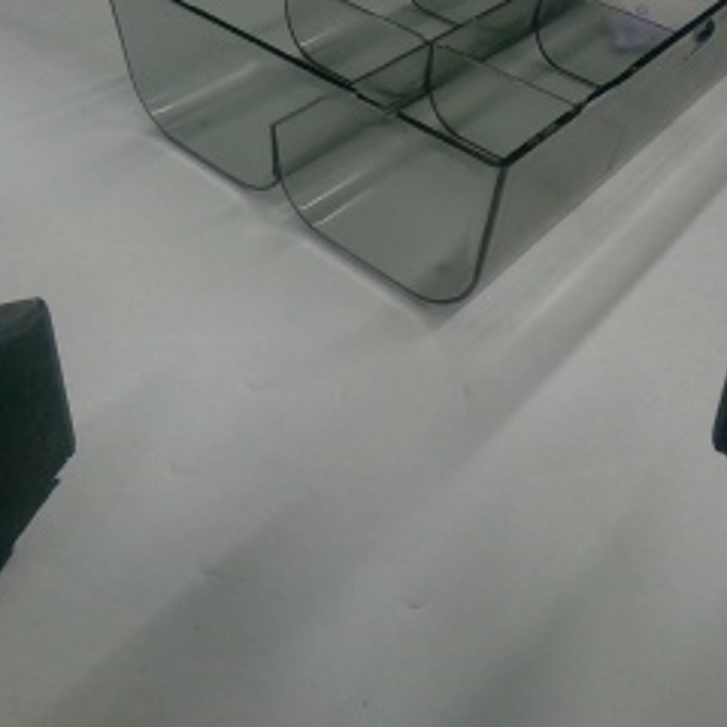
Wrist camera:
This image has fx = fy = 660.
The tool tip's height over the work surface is 3 centimeters.
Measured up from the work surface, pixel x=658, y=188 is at 0 centimeters.
